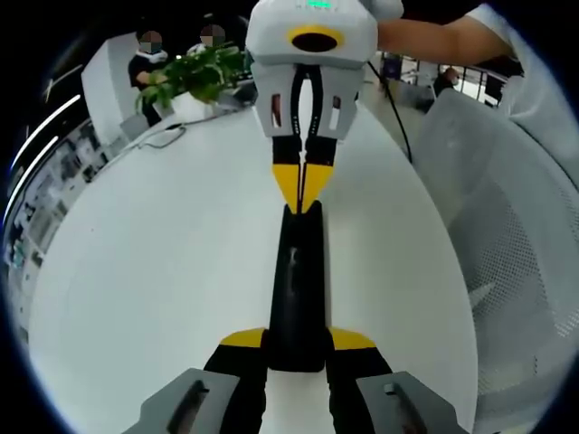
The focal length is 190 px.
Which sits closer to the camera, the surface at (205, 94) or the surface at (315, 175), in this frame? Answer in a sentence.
The surface at (205, 94) and the surface at (315, 175) differ in depth, and the closer of them is the surface at (315, 175).
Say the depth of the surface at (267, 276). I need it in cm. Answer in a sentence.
The camera is separated from the surface at (267, 276) by 15.4 cm.
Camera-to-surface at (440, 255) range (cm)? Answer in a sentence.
The distance from the camera to the surface at (440, 255) is 15.3 cm.
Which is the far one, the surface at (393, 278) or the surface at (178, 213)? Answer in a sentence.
Ranking the surface at (393, 278) and the surface at (178, 213) by depth, the farther comes out as the surface at (178, 213).
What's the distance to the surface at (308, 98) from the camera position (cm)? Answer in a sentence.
In this image, the depth of the surface at (308, 98) is roughly 55.4 cm.
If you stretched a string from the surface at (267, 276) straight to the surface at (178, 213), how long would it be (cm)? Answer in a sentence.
The straight-line distance between the surface at (267, 276) and the surface at (178, 213) is 15.3 cm.
